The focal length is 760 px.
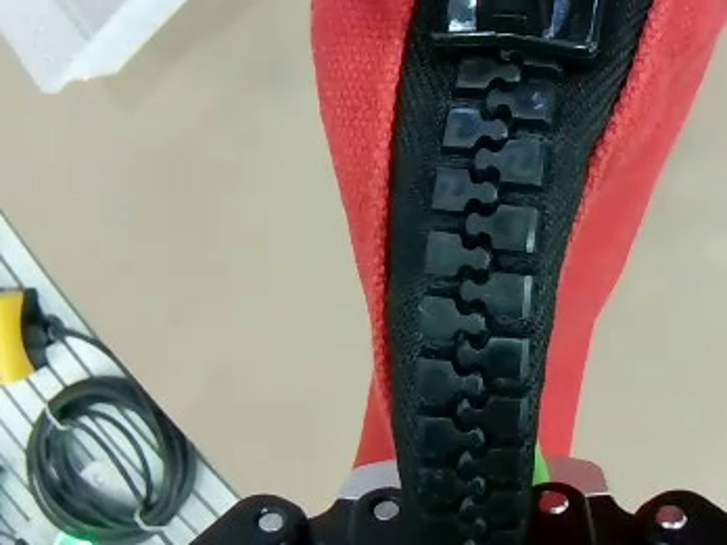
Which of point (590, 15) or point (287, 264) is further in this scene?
point (287, 264)

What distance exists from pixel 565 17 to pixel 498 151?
0.020 metres

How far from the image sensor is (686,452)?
42.7cm

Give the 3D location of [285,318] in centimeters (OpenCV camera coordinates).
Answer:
(-4.7, 2.7, 44.9)

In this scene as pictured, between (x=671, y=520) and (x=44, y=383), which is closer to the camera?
(x=671, y=520)

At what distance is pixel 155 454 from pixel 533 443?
57.0 centimetres

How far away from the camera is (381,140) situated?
99 mm

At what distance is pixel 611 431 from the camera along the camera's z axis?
432 millimetres

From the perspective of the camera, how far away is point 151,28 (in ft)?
1.367

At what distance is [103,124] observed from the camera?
445 mm

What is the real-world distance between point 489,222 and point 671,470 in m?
0.402

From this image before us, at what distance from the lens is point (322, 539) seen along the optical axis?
0.120 m

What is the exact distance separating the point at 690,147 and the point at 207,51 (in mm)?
282

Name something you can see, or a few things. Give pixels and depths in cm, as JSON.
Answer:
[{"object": "pouch", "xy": [489, 218], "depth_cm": 9.1}]

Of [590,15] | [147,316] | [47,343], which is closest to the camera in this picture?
[590,15]

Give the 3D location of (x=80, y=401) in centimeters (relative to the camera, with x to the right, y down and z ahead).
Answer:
(-24.3, 11.2, 61.7)

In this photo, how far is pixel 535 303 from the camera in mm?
93

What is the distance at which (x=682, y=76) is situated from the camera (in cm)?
10.7
